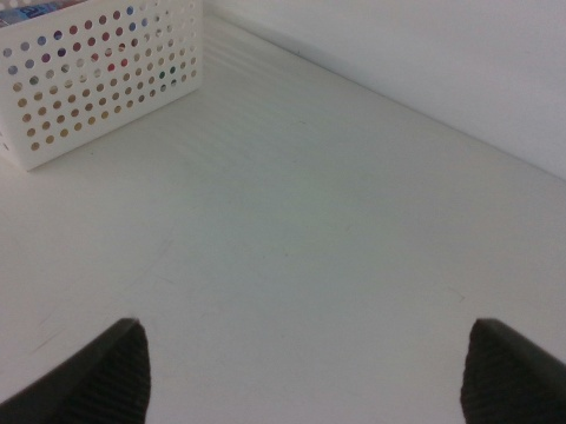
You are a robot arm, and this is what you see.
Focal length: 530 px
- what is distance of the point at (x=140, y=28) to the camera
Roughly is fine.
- 53 centimeters
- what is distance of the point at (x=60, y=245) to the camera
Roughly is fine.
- 44 centimeters
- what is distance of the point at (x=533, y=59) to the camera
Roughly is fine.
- 51 centimeters
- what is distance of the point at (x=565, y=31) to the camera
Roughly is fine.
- 48 centimeters
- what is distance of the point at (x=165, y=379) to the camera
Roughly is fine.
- 36 centimeters
